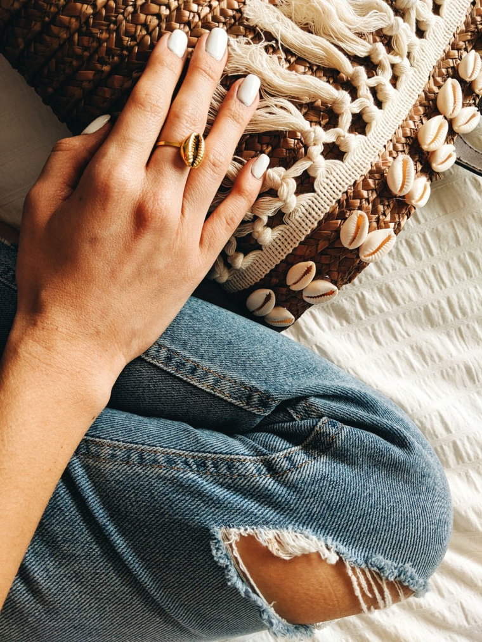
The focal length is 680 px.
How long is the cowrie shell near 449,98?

0.021 m

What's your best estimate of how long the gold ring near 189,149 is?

0.023 m

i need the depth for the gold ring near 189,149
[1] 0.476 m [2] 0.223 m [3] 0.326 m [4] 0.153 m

[3]

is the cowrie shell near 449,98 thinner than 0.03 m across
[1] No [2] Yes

[2]

